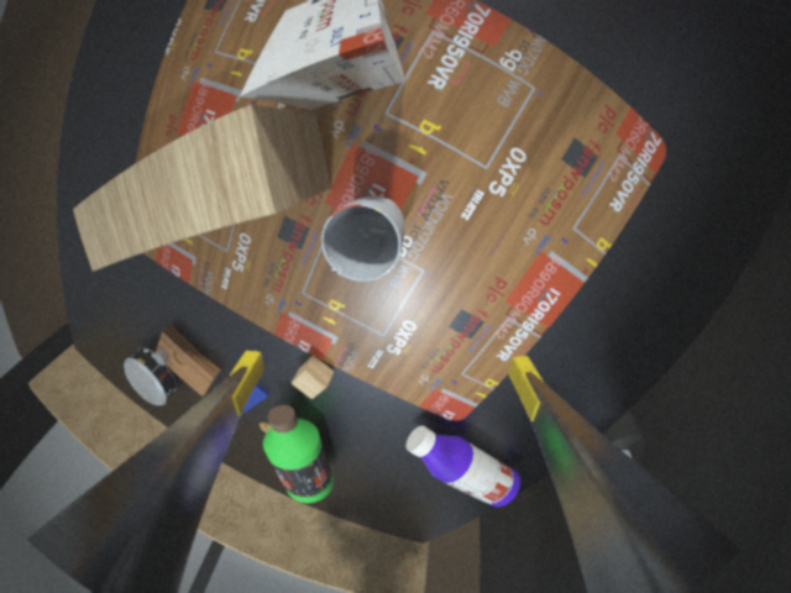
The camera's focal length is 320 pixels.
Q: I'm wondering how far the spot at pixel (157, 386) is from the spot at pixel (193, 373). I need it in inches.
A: 2.9
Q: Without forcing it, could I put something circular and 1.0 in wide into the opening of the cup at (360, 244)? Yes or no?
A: Yes.
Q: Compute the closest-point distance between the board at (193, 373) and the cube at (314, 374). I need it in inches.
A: 4.6
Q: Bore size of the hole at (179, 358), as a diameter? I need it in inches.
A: 0.9
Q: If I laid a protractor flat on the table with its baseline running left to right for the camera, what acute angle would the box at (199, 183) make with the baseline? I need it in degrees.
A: 10
